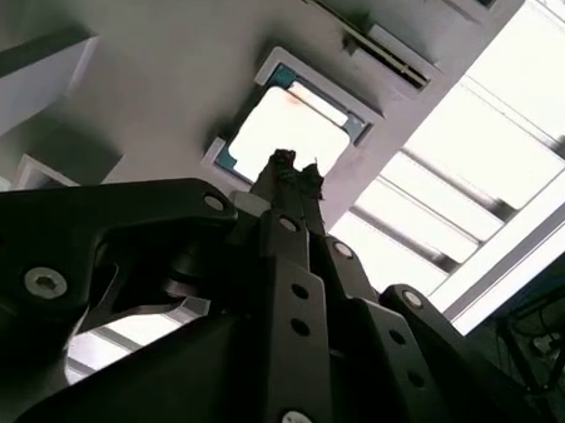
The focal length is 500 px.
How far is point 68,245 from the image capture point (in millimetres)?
80

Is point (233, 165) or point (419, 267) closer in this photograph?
point (233, 165)

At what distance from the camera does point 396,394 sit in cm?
8.0

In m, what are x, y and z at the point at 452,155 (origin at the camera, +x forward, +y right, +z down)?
(0.245, 0.081, -0.027)

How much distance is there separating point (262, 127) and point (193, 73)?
4.0 cm

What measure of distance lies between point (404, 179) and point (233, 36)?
0.107 meters

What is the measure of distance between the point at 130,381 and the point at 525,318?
135.9 cm

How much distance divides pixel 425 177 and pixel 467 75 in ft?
0.167

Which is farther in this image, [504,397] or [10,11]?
[10,11]

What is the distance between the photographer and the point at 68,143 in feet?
0.743

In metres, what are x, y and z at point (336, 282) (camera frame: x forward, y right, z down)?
(0.116, 0.012, 0.016)

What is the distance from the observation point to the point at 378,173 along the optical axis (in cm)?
24.9

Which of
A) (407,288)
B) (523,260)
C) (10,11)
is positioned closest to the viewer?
(407,288)

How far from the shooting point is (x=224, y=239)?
114mm

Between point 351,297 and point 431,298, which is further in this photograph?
point 431,298

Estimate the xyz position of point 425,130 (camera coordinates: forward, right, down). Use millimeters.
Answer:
(239, 66, -38)

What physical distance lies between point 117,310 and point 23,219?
1.24 inches

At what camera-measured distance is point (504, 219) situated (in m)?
0.262

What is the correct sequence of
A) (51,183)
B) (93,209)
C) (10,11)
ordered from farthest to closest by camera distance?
(51,183), (10,11), (93,209)

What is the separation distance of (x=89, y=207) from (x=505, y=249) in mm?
234

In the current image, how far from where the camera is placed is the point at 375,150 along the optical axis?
23.7 centimetres

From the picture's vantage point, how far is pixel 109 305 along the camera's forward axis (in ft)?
0.333

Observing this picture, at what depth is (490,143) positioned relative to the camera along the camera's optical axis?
0.791 ft
